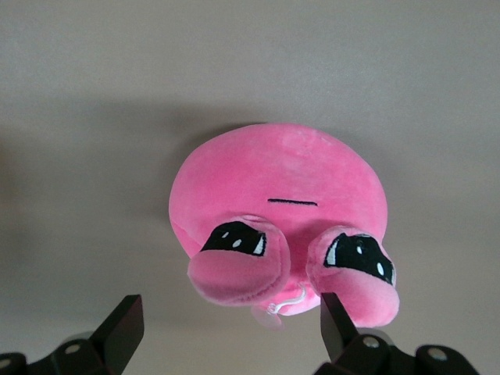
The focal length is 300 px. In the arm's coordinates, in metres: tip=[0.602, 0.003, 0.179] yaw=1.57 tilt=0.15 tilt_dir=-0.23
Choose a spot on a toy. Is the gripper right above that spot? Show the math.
Toy: at (278, 208)
Where the gripper would land: (232, 298)
Error right in the image ≈ 0.028 m
Error up in the image ≈ 0.034 m
Image right, in the arm's axes = (cos(yaw), sin(yaw)) = (cos(1.57), sin(1.57)) = (0.001, 1.000)
Image up, in the arm's axes = (-sin(yaw), cos(yaw)) = (-1.000, 0.001)
Move = error right * image right + error up * image up = 0.028 * (0.001, 1.000) + 0.034 * (-1.000, 0.001) = (-0.034, 0.028) m
Target = tip + move = (0.602, 0.003) + (-0.034, 0.028) = (0.568, 0.031) m
Distance to move = sqrt((-0.034)^2 + 0.028^2) = 0.044 m
Lined up (within 0.02 m)? 0.044 >= 0.02, so no
